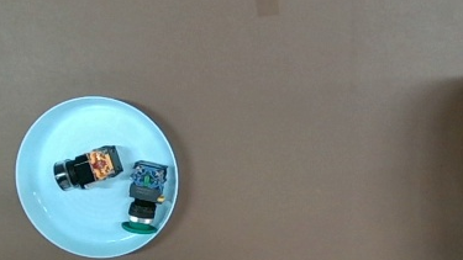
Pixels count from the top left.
Prompt: If the robot turned its wrist camera as little as possible so that the orange switch @ column 89, row 168 just slipped out of view, would it turn left or right?
Response: right

Prompt: For someone looking through this camera's viewfinder, is the light blue plate @ column 43, row 212 on their left or right?
Response: left

